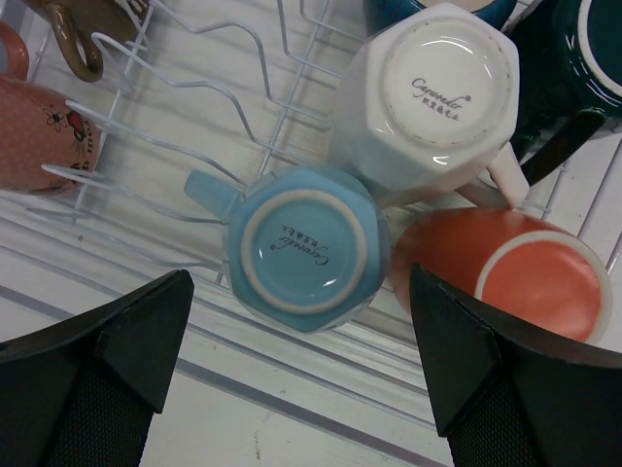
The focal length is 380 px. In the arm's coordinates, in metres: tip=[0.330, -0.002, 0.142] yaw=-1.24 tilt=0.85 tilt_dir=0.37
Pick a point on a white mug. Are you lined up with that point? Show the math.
White mug: at (426, 106)
Where the gripper would land, going straight down: (296, 299)
Gap right in the image ~ 0.047 m
Gap up in the image ~ 0.073 m
Image right, in the arm's axes = (cos(yaw), sin(yaw)) = (cos(-1.24), sin(-1.24)) = (0.325, -0.946)
Image up, in the arm's axes = (-sin(yaw), cos(yaw)) = (0.946, 0.325)
Move = gap right * image right + gap up * image up = 0.047 * (0.325, -0.946) + 0.073 * (0.946, 0.325) = (0.084, -0.021) m
Target = tip + move = (0.330, -0.002) + (0.084, -0.021) = (0.414, -0.023) m
Length of the move = sqrt(0.084**2 + (-0.021)**2) = 0.087 m
Lined up (within 0.02 m)? 0.087 >= 0.02, so no
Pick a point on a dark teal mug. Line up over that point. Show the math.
Dark teal mug: at (567, 39)
Where the gripper would land, going straight down: (296, 299)
Gap right in the image ~ 0.117 m
Gap up in the image ~ 0.112 m
Image right, in the arm's axes = (cos(yaw), sin(yaw)) = (cos(-1.24), sin(-1.24)) = (0.325, -0.946)
Image up, in the arm's axes = (-sin(yaw), cos(yaw)) = (0.946, 0.325)
Move = gap right * image right + gap up * image up = 0.117 * (0.325, -0.946) + 0.112 * (0.946, 0.325) = (0.144, -0.074) m
Target = tip + move = (0.330, -0.002) + (0.144, -0.074) = (0.474, -0.076) m
Length of the move = sqrt(0.144**2 + (-0.074)**2) = 0.162 m
Lined up to begin with (within 0.02 m)? 0.162 >= 0.02, so no
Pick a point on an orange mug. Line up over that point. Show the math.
Orange mug: at (521, 265)
Where the gripper would land, going straight down: (296, 299)
Gap right in the image ~ 0.089 m
Gap up in the image ~ 0.014 m
Image right, in the arm's axes = (cos(yaw), sin(yaw)) = (cos(-1.24), sin(-1.24)) = (0.325, -0.946)
Image up, in the arm's axes = (-sin(yaw), cos(yaw)) = (0.946, 0.325)
Move = gap right * image right + gap up * image up = 0.089 * (0.325, -0.946) + 0.014 * (0.946, 0.325) = (0.042, -0.080) m
Target = tip + move = (0.330, -0.002) + (0.042, -0.080) = (0.372, -0.082) m
Length of the move = sqrt(0.042**2 + (-0.080)**2) = 0.090 m
Lined up to begin with (within 0.02 m)? 0.090 >= 0.02, so no
